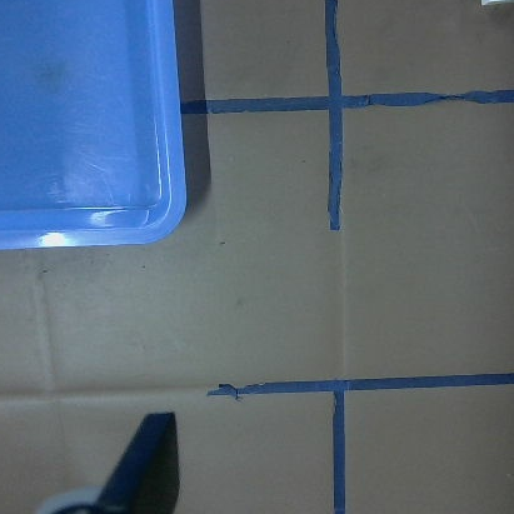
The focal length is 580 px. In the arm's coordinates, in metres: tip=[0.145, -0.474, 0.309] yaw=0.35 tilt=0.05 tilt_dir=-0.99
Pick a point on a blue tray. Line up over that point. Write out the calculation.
Blue tray: at (45, 144)
Where the gripper would land: (319, 230)
Offset right in the picture: about -0.215 m
Offset up in the picture: about 0.073 m
Picture right, in the arm's axes = (cos(yaw), sin(yaw)) = (cos(0.35), sin(0.35)) = (0.939, 0.343)
Picture up, in the arm's axes = (-sin(yaw), cos(yaw)) = (-0.343, 0.939)
Move = offset right * picture right + offset up * picture up = -0.215 * (0.939, 0.343) + 0.073 * (-0.343, 0.939) = (-0.227, -0.005) m
Target = tip + move = (0.145, -0.474) + (-0.227, -0.005) = (-0.082, -0.479) m
Distance to move = sqrt((-0.227)^2 + (-0.005)^2) = 0.227 m
Lined up to begin with (within 0.02 m)? 0.227 >= 0.02, so no
